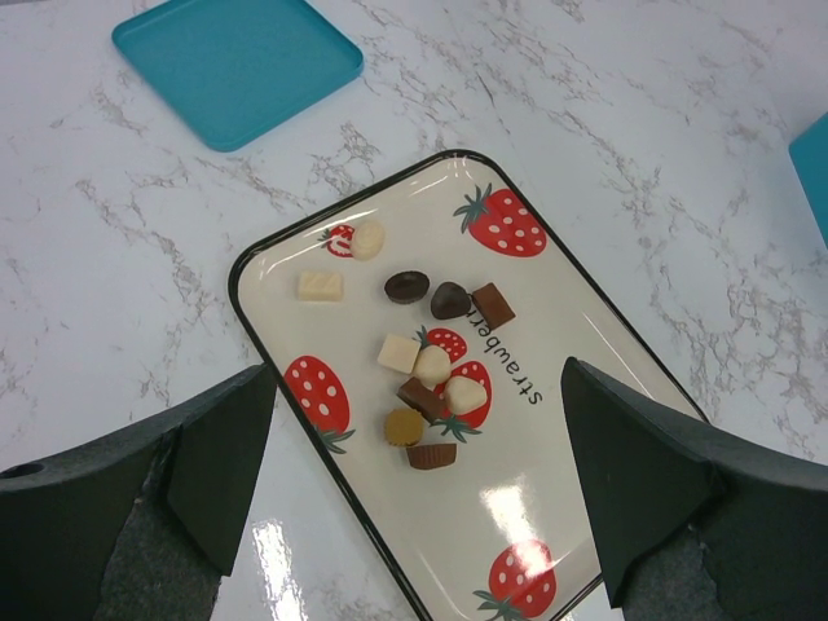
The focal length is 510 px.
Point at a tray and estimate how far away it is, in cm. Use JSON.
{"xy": [479, 533], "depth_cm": 36.3}
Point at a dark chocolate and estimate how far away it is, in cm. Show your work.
Position in the image: (406, 287)
Opposite edges: (384, 287), (428, 287)
Span in pixels = 428 - 384 = 44 px
True span ≈ 3.5 cm
Distance from the camera = focal length * true span / span in pixels = 510 * 3.5 / 44 = 40.6 cm
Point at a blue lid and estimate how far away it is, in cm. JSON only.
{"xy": [237, 65], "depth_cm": 49.8}
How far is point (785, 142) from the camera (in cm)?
54.7
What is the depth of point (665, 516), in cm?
8.7
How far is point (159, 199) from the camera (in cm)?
43.6
